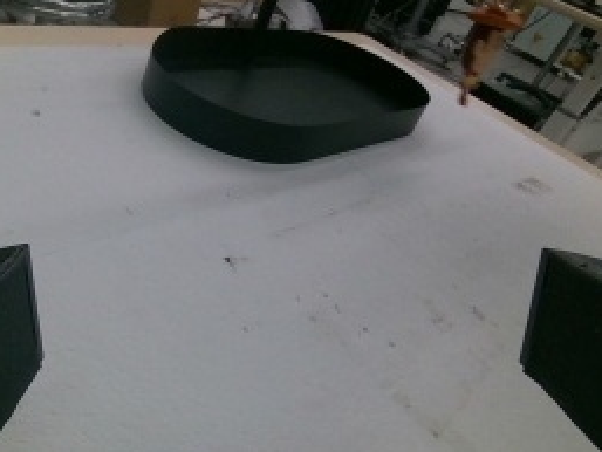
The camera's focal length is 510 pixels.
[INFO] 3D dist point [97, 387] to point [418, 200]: 11in
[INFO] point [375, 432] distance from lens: 8in
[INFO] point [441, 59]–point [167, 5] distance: 88in
